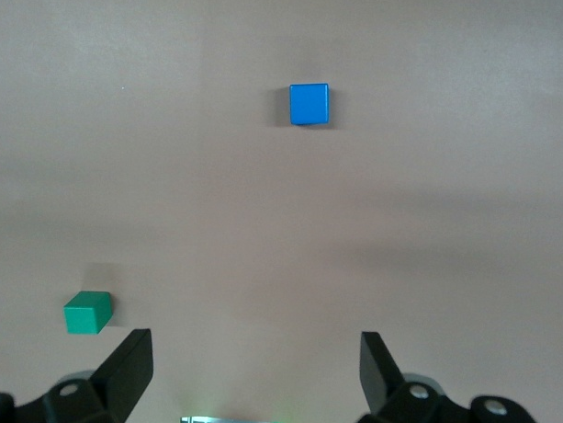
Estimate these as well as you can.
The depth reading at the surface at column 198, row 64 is 19.3 inches.
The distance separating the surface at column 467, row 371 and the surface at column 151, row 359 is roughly 25.7 inches.
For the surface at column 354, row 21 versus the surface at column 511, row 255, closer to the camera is the surface at column 354, row 21.
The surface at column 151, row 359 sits 6.3 inches from the camera.
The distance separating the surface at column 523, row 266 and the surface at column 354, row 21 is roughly 18.3 inches.
